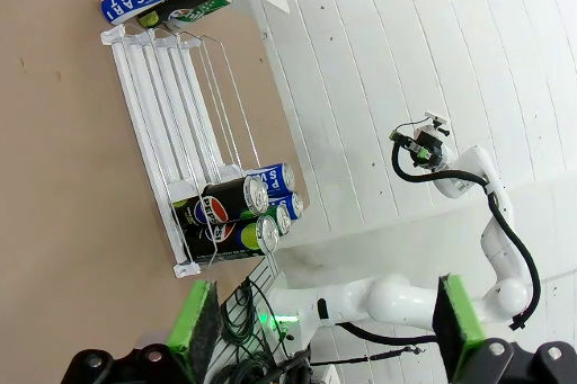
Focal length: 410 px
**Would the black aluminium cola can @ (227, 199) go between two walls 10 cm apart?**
yep

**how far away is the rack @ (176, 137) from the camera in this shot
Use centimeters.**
The depth is 65.7 cm.

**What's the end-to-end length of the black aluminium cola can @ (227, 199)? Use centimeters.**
Somewhere around 13.6 cm.

